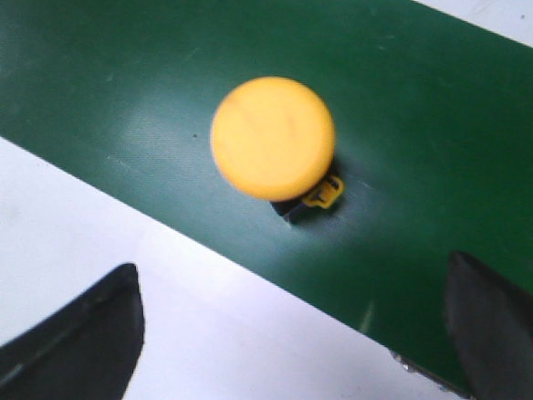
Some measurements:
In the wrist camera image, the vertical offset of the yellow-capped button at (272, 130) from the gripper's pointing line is 3.6 cm up.
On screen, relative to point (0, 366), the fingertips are higher.
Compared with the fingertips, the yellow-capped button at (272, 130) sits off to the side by 0.8 cm left.
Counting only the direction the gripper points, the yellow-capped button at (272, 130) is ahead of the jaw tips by 3.0 cm.
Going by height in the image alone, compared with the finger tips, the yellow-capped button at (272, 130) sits higher.
